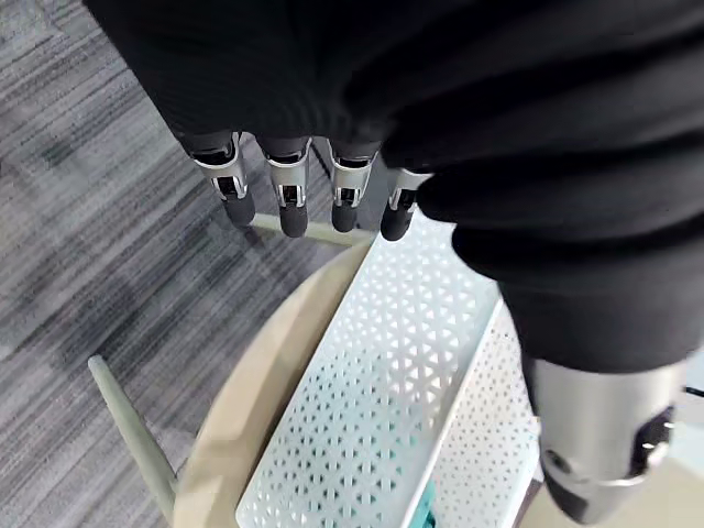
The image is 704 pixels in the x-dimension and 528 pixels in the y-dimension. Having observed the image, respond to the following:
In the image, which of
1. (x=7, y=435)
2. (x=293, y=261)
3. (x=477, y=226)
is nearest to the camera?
(x=477, y=226)

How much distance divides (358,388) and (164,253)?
0.487 meters

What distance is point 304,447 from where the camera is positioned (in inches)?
9.29

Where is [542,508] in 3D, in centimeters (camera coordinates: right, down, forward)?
(23.9, 30.8, 44.2)

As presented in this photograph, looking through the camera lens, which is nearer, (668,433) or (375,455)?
(668,433)

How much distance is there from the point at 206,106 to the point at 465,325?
0.181m

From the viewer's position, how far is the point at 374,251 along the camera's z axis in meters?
0.288

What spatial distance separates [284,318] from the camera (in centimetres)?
25.6

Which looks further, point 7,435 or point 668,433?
point 7,435

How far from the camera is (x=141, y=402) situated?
58.5 centimetres

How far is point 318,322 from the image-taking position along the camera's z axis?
0.880 ft

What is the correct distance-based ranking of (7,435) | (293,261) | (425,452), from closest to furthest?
(425,452) → (7,435) → (293,261)

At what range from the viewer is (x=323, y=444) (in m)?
0.227

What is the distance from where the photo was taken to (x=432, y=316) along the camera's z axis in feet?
0.735

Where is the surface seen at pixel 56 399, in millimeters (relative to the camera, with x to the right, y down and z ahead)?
(-466, 189, 504)

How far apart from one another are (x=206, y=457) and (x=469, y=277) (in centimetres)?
21.5

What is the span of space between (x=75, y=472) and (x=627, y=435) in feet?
2.479

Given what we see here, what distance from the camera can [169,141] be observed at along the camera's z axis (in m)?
0.539

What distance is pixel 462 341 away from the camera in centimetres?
20.3

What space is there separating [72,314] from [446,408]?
0.574m

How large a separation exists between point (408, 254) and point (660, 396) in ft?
0.652

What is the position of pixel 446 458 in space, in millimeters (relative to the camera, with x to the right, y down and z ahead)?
(96, 209, 384)
